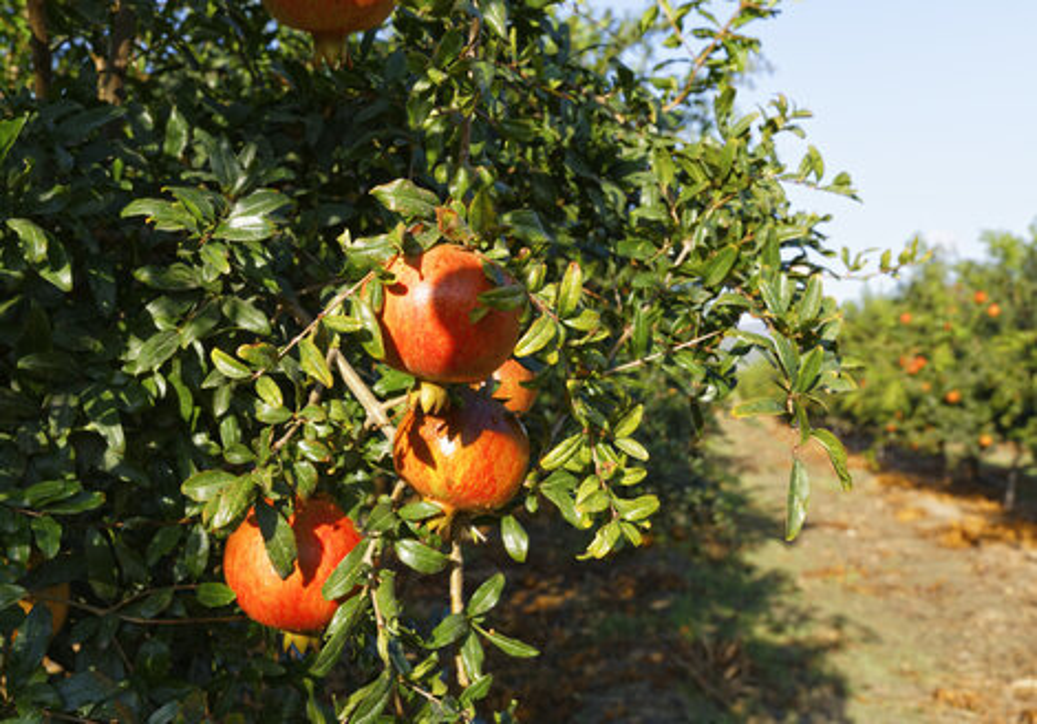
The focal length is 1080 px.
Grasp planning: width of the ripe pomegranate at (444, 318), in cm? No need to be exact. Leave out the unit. 8
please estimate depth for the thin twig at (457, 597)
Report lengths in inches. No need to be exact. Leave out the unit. 26
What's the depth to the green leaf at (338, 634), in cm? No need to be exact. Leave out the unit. 65
